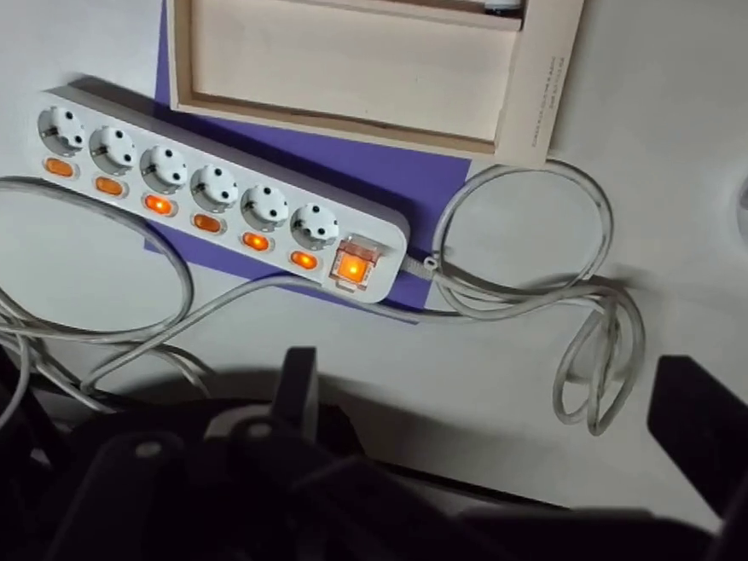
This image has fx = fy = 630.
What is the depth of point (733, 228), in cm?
49.4
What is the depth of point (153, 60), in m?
0.489
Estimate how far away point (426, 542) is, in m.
0.080
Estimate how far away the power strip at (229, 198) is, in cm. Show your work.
Real size ≈ 31.0 cm
Opposite edges: (30, 121), (400, 265)
Apparent size = √((400 - 30)² + (265 - 121)²) = 397 px
Distance from the camera = focal length · real size / apparent size = 630 · 31.0 / 397 = 49.2 cm
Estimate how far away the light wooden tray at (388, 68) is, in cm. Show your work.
Real size ≈ 28.8 cm
Opposite edges: (171, 79), (564, 79)
Apparent size = 564 - 171 = 393 px
Distance from the camera = focal length · real size / apparent size = 630 · 28.8 / 393 = 46.2 cm
